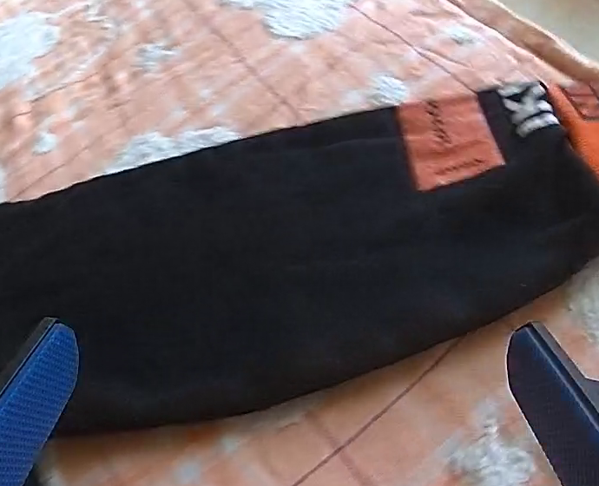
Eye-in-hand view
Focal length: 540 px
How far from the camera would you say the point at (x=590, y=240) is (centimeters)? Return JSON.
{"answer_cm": 18.9}
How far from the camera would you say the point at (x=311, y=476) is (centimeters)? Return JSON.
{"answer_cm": 18.1}
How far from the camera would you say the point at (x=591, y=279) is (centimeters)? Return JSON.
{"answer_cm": 19.7}
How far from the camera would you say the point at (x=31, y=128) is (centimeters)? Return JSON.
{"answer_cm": 32.6}
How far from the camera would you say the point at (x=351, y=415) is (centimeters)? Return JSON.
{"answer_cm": 19.1}
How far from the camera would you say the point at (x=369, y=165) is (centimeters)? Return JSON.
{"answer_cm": 24.3}
